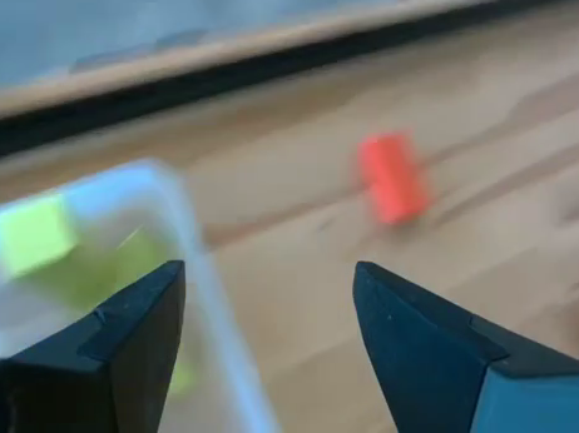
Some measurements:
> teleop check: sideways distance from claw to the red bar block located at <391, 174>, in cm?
9.7 to the right
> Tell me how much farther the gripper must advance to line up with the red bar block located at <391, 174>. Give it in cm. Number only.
18.3
